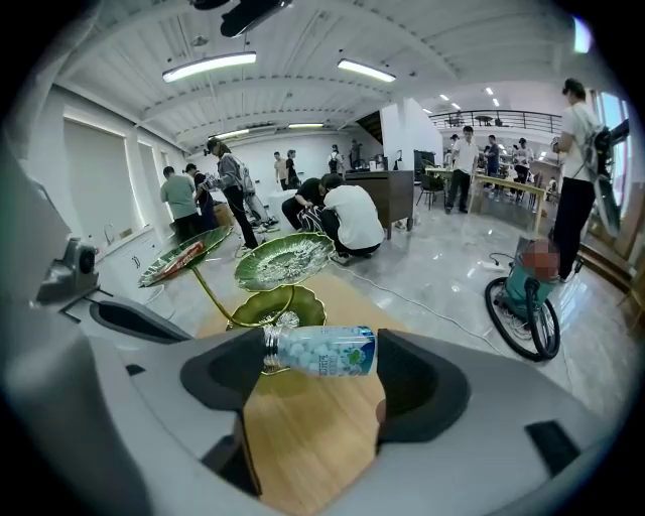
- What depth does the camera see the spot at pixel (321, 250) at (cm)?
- That's 30 cm.
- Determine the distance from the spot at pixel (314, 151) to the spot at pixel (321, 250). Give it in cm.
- Close to 599 cm.
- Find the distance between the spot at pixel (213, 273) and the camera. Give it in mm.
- Maybe 1633 mm.
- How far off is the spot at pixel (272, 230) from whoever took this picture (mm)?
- It's roughly 2663 mm from the lens.
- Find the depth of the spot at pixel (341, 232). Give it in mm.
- I'd say 1170 mm.
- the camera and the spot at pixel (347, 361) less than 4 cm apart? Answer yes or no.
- no
